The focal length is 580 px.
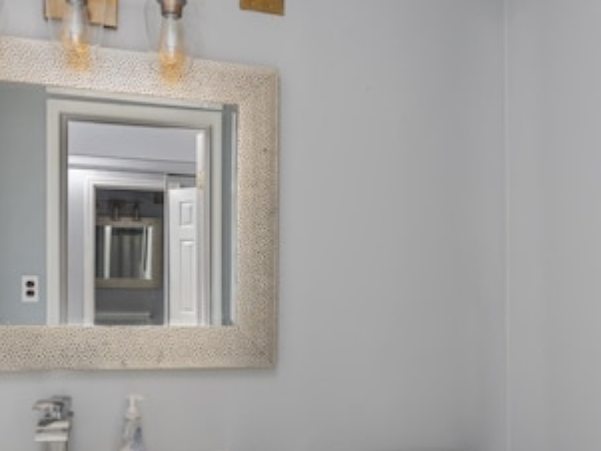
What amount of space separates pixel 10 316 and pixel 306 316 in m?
0.71

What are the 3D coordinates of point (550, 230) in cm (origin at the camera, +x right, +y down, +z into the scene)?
(63, 2, 153)

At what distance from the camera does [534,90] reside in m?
1.63

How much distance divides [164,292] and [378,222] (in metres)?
0.60

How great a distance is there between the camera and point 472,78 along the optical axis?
67.4 inches

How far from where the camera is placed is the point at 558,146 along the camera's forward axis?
1528 mm

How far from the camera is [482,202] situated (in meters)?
1.68

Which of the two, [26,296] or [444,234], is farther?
[444,234]

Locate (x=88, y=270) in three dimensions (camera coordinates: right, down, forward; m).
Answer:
(-0.50, 0.11, 1.33)

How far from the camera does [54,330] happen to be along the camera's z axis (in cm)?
128

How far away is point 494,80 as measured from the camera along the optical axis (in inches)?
68.1

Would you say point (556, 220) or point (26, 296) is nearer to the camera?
point (26, 296)

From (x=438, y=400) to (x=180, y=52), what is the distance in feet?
3.69

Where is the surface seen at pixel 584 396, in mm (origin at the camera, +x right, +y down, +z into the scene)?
(660, 405, 1384)

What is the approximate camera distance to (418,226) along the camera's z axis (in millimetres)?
1613

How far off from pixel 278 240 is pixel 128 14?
661 mm

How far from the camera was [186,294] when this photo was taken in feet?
4.60

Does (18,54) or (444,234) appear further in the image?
(444,234)

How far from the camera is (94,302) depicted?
133 cm

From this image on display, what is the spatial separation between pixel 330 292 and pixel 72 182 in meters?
0.70

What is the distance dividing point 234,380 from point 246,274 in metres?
0.27
